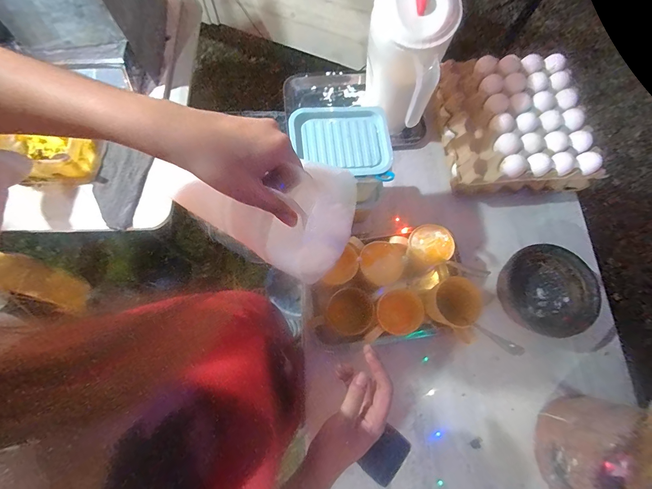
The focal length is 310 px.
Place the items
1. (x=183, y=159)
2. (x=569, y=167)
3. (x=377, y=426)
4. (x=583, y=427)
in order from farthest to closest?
1. (x=569, y=167)
2. (x=583, y=427)
3. (x=377, y=426)
4. (x=183, y=159)

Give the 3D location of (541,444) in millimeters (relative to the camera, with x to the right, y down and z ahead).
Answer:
(354, 328, 510)

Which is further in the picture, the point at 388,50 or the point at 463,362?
the point at 463,362

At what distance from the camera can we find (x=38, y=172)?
694 millimetres

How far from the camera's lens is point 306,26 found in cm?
119.8

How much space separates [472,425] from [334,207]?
1.514ft

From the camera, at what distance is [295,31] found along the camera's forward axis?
123.4 centimetres

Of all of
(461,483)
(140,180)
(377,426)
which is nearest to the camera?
(377,426)

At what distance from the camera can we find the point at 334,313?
55.7cm

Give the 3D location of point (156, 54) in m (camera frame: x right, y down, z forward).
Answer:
(-0.439, -0.494, 0.806)

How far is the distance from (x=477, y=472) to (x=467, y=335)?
0.238 metres

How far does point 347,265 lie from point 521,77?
0.544 m

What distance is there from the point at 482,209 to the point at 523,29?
2028 millimetres

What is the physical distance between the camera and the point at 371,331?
0.512 m

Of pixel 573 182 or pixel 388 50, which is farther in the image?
pixel 573 182

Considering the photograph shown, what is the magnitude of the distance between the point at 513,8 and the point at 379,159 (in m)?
2.307

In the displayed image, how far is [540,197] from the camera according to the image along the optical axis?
66.2 cm

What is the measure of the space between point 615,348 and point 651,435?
1.004 feet

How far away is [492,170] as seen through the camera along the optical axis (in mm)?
603

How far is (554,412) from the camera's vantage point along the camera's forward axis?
51.2 cm

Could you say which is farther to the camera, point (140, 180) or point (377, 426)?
point (140, 180)

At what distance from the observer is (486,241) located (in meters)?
0.646

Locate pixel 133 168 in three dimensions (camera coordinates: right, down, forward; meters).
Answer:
(-0.451, -0.177, 0.728)
